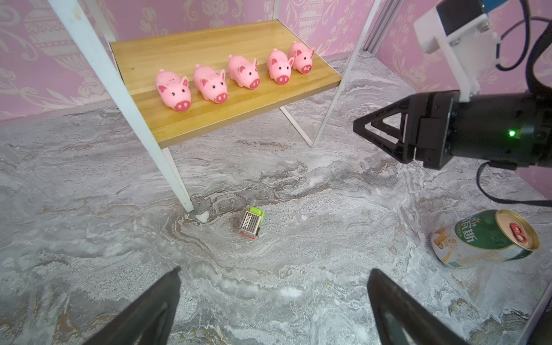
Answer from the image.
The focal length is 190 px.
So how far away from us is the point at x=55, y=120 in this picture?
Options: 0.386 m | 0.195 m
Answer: 0.386 m
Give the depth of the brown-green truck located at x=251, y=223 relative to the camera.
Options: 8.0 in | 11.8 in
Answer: 11.8 in
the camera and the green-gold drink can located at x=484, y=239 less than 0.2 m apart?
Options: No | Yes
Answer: No
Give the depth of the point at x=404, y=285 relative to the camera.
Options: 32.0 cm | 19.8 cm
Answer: 32.0 cm
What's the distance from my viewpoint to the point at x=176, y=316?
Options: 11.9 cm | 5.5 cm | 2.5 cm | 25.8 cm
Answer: 25.8 cm
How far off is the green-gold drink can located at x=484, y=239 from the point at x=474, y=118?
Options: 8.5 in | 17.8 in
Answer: 8.5 in
